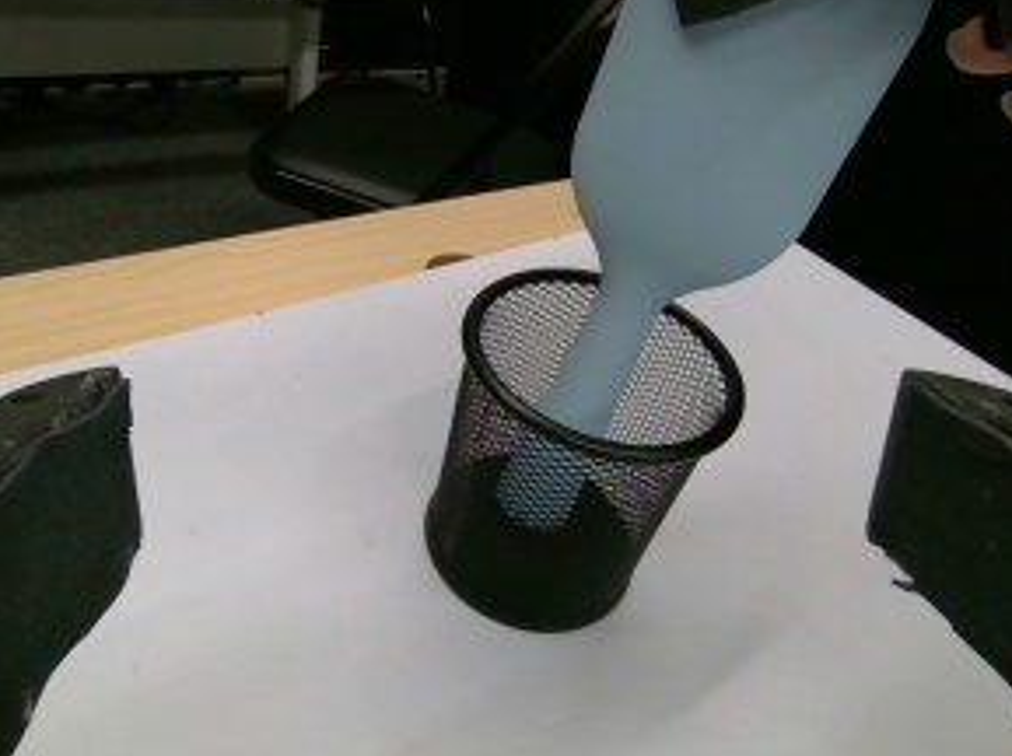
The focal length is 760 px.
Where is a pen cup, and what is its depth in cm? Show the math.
Position in the image: (541, 579)
Opposite edges: (455, 411), (673, 497)
Size in the image = sqrt((673 - 455)^2 + (497 - 411)^2) = 234 px
Real size ≈ 7.2 cm
Distance = focal length * real size / size in the image = 760 * 7.2 / 234 = 23.4 cm
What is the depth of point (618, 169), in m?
0.21
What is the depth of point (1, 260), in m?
1.39
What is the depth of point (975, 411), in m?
0.08
